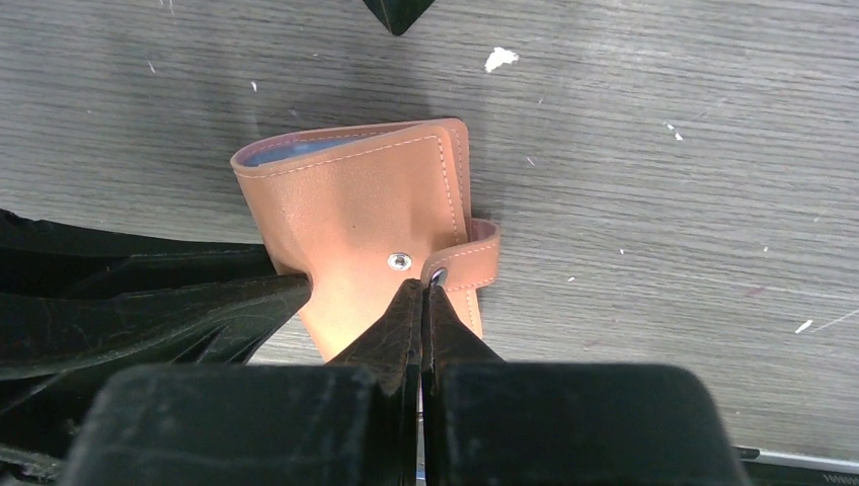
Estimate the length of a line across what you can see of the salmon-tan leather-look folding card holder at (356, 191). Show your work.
True span: about 7.9 cm
Edges: (269, 253), (483, 220)
Span in pixels = sqrt((483 - 269)^2 + (253 - 220)^2) = 217 px
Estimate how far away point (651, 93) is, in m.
0.144
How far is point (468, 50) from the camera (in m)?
0.139
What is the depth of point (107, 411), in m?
0.032
